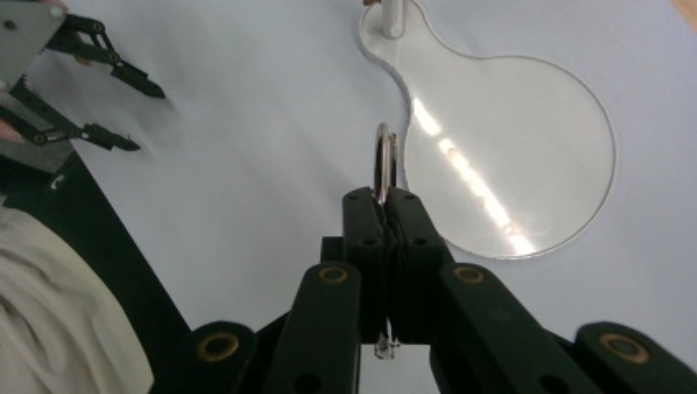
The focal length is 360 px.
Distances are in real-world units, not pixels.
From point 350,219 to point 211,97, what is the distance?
0.933 ft

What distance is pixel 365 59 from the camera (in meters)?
0.315

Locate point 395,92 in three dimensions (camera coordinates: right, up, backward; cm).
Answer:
(4.2, 9.2, -31.2)

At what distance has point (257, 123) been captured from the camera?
1.069 feet

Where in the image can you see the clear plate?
(528, 138)

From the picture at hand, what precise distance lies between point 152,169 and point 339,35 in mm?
215

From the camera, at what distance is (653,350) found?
0.178ft

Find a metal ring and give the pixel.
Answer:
[382,160]

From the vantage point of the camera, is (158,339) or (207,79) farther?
(158,339)

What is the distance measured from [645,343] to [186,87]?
1.190ft

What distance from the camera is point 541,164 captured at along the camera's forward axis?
0.949 feet

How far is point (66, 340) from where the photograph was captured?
1.210ft

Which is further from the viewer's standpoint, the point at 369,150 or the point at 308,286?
the point at 369,150

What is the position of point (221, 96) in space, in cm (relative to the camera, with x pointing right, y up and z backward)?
(-11.7, 9.4, -32.9)

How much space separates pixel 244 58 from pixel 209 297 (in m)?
0.225

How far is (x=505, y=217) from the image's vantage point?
0.959 ft

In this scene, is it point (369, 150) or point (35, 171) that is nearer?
point (369, 150)

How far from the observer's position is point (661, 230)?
0.954ft

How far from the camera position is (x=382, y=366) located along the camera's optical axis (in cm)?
31.6
